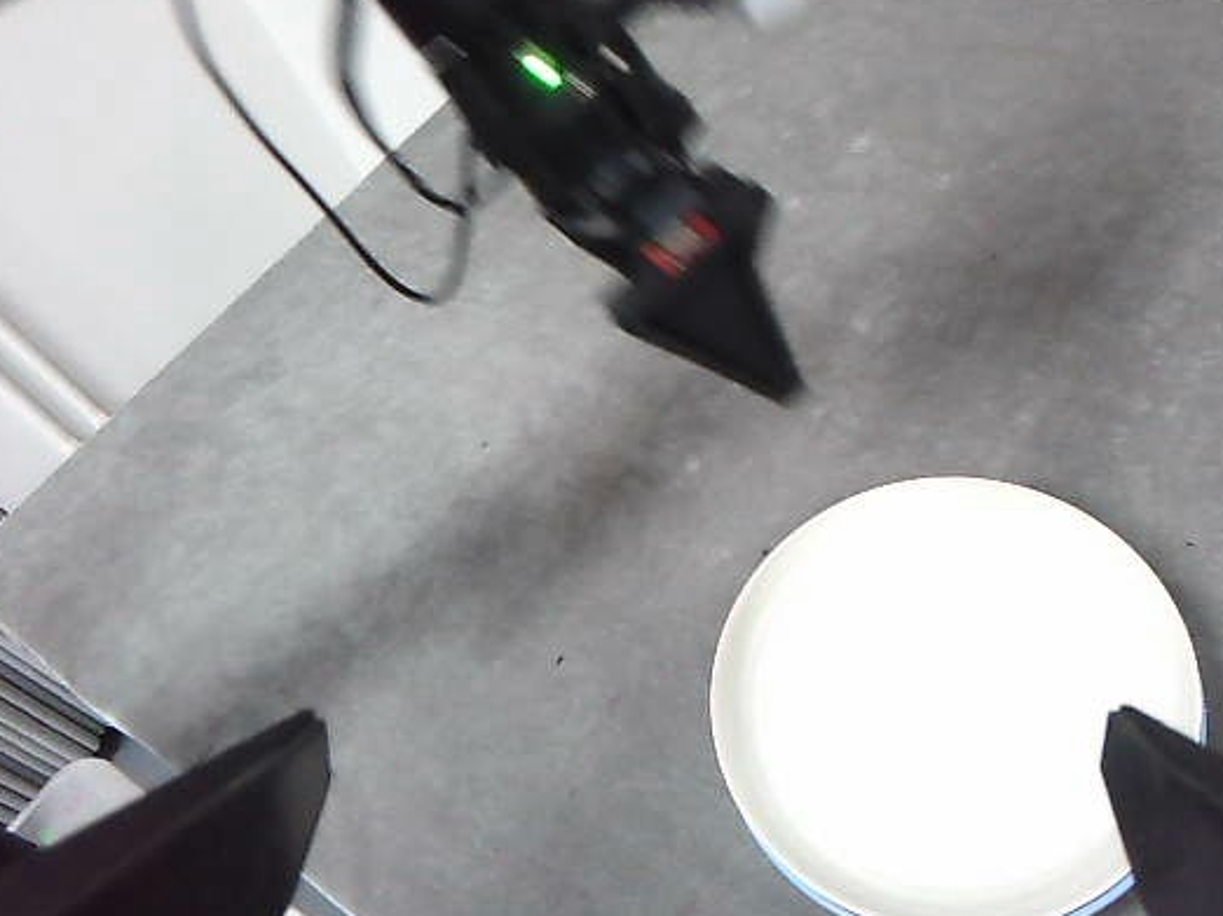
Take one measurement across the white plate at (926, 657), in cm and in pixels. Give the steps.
Real span: about 20.8 cm
Edges: (846, 914), (1054, 499)
Apparent span = sqrt((1054 - 846)^2 + (914 - 499)^2) = 464 px
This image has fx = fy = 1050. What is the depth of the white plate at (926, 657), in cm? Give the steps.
Depth = focal length * real span / apparent span = 1050 * 20.8 / 464 = 47.1 cm
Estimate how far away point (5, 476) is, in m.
1.346
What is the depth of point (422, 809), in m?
0.522
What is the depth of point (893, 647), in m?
0.489
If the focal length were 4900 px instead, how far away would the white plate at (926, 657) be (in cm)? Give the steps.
Depth = focal length * real span / apparent span = 4900 * 20.8 / 464 = 219.7 cm
